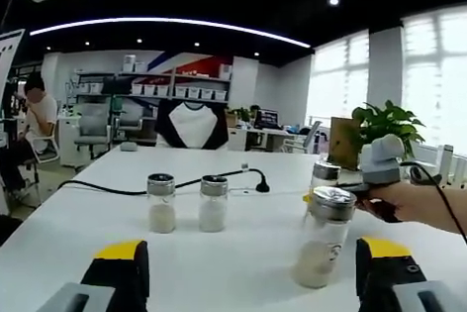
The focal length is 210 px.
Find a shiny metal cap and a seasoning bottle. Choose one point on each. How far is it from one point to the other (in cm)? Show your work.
Shiny metal cap: at (213, 183), depth ≈ 31.2 cm
Seasoning bottle: at (213, 207), depth ≈ 31.4 cm
Difference in the image plane ≈ 3.8 cm
Depth difference = 31.4 - 31.2 = 0.2 cm
Total distance = sqrt(difference in the image plane^2 + depth difference^2) = sqrt(3.8^2 + 0.2^2) = 3.8 cm
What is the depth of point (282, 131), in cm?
325.4
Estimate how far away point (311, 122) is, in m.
4.036
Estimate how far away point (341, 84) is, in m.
3.220
